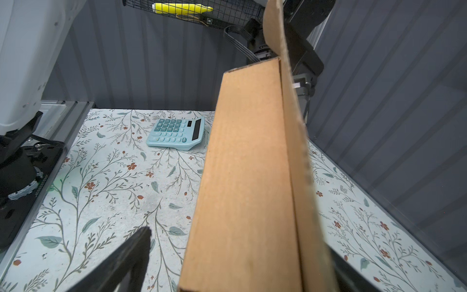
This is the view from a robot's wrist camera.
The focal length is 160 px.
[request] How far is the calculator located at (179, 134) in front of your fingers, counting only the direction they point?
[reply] 34.8 centimetres
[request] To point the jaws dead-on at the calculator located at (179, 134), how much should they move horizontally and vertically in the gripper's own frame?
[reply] left: 13.3 centimetres, down: 9.2 centimetres
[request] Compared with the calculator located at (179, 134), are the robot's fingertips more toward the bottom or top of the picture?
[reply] bottom
